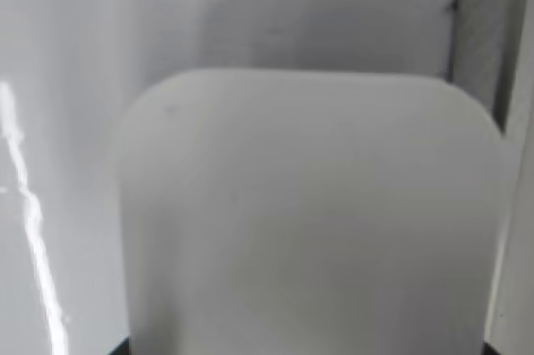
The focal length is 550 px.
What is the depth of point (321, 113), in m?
0.09
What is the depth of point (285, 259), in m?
0.09
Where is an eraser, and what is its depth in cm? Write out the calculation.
Position in the image: (308, 248)
Edges: (128, 305), (487, 305)
Apparent size = 487 - 128 = 359 px
Physical size ~ 6.2 cm
Depth = focal length * physical size / apparent size = 550 * 6.2 / 359 = 9.5 cm
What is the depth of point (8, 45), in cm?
13.2
